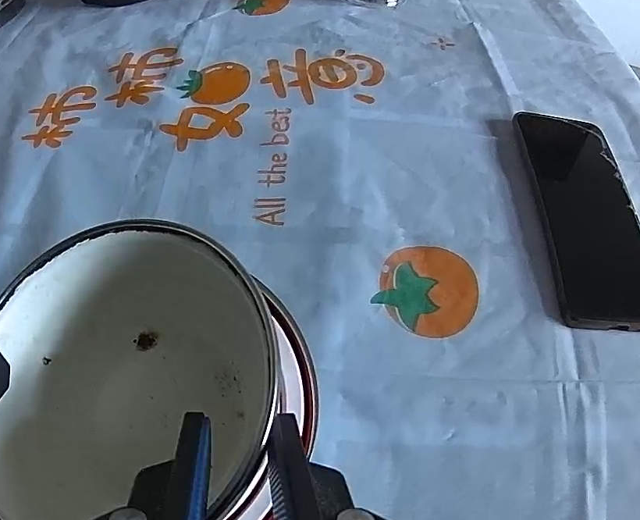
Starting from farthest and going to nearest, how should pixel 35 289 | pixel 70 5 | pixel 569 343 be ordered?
pixel 70 5
pixel 569 343
pixel 35 289

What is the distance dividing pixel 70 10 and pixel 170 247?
0.502 metres

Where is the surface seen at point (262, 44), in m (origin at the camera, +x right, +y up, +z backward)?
(-0.042, 0.184, -0.376)

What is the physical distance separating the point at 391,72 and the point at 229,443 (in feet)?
0.988

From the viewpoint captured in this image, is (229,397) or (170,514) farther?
(229,397)

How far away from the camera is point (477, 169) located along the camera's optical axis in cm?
29.0

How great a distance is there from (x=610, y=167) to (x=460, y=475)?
23.1cm

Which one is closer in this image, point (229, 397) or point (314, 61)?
point (229, 397)

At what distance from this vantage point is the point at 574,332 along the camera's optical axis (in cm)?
22.7

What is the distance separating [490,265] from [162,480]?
0.209m

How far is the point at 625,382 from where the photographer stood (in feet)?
0.690

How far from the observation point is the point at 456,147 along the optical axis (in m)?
0.300

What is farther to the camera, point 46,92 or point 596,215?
point 46,92

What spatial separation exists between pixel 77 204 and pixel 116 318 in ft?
0.504

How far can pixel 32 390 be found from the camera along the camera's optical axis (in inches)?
5.60

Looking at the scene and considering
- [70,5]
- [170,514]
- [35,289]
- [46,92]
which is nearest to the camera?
[170,514]

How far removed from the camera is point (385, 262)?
25.0 cm

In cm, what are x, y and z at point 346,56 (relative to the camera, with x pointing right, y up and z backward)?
(2.6, 16.3, -36.1)

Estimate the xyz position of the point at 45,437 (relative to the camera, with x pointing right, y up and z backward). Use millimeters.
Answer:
(-94, -62, -139)

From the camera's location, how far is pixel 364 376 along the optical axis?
21.4 cm

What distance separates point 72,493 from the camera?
131 mm

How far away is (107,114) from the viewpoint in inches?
12.96

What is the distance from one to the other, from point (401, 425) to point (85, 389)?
0.438 feet
